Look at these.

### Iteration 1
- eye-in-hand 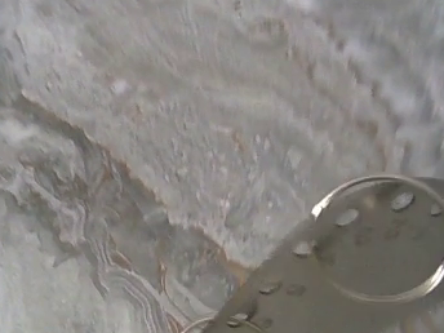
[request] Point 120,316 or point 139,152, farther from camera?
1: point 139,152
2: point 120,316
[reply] 1: point 139,152
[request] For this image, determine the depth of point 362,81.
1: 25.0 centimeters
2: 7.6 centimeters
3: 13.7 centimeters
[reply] 1: 25.0 centimeters
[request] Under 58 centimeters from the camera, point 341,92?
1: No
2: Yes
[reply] 2: Yes

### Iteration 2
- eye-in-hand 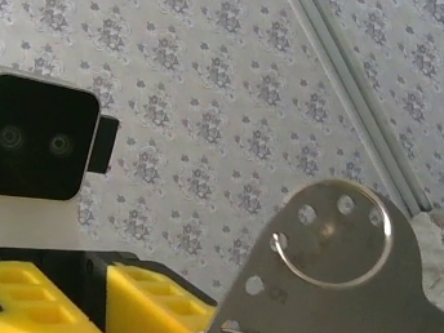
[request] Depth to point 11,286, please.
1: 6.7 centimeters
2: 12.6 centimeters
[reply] 2: 12.6 centimeters
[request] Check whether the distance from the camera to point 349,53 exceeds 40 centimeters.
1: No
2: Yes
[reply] 2: Yes
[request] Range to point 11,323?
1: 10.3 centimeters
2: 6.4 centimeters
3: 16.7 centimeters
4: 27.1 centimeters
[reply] 1: 10.3 centimeters
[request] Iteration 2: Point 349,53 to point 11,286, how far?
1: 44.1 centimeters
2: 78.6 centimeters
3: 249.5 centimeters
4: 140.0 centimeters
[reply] 2: 78.6 centimeters
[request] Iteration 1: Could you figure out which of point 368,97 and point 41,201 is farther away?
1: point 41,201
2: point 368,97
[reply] 1: point 41,201
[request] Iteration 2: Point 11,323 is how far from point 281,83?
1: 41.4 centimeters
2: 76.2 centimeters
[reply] 2: 76.2 centimeters
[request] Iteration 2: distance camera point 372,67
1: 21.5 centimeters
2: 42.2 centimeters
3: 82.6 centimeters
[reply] 3: 82.6 centimeters
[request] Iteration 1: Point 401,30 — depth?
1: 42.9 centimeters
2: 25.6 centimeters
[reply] 2: 25.6 centimeters
